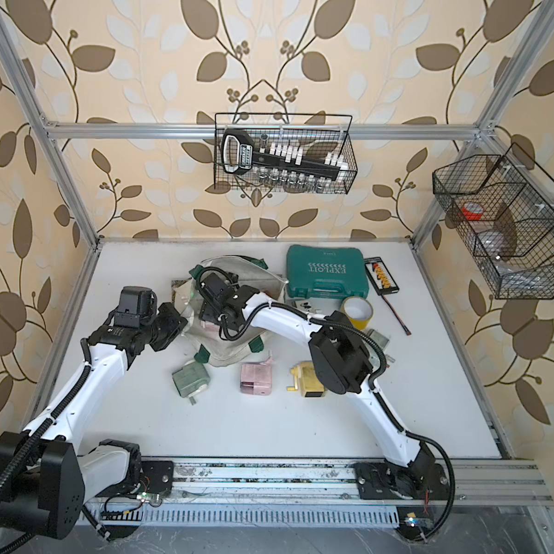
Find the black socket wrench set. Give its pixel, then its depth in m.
(268, 163), 0.869 m
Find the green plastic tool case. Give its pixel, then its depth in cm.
(316, 272), 106.7 cm
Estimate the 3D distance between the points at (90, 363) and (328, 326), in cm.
40.9
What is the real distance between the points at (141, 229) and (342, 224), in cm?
71.5
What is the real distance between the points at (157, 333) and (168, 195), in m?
0.554
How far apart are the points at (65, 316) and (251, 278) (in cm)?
60.4
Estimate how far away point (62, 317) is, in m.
1.078
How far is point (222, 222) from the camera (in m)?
1.199
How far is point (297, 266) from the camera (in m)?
1.093
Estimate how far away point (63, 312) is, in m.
1.090
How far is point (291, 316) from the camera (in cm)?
65.0
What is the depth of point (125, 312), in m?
0.644
